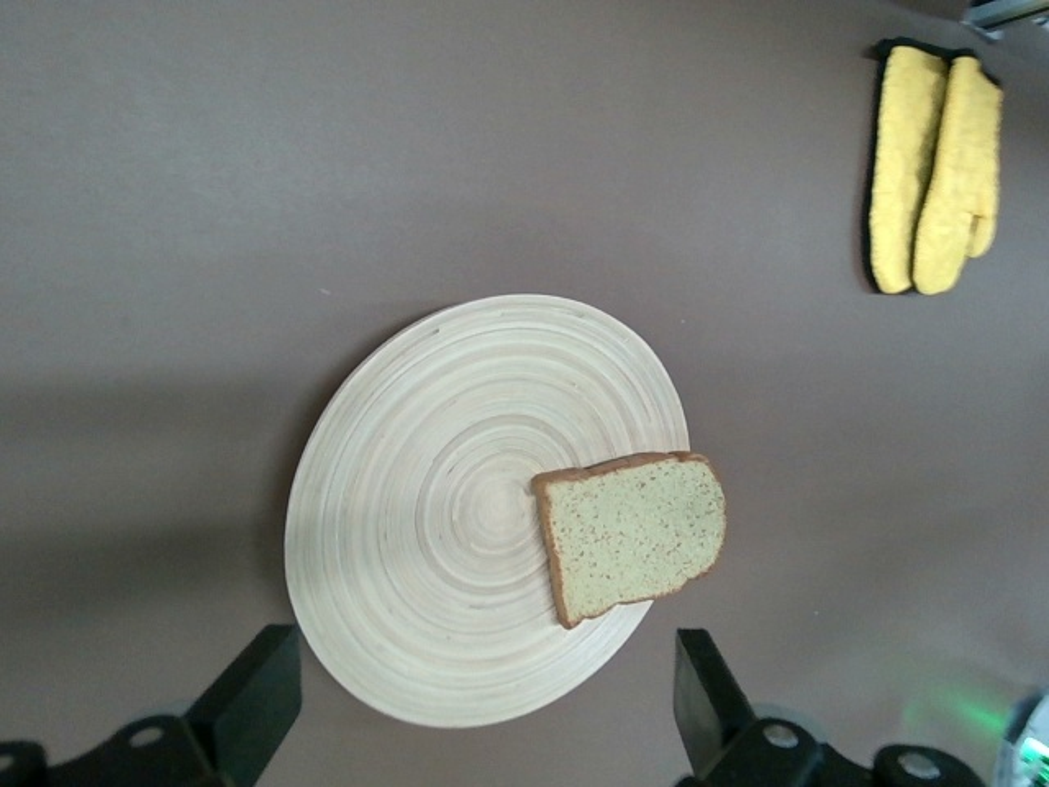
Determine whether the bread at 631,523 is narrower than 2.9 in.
no
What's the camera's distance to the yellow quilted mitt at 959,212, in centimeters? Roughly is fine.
60
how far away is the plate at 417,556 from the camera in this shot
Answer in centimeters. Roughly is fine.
43
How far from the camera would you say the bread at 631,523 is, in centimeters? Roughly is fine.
47
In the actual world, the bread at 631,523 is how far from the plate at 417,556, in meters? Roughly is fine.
0.16
